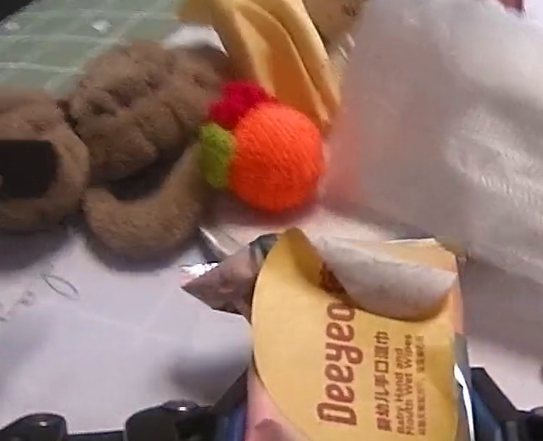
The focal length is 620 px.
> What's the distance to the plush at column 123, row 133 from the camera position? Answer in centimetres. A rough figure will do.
26 centimetres
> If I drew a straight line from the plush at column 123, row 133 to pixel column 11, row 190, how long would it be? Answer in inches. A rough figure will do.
4 inches
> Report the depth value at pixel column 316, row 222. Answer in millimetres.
256 millimetres
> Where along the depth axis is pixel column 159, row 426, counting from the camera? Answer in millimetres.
94 millimetres
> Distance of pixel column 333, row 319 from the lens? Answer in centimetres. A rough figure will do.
13 centimetres
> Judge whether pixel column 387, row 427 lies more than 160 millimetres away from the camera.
no
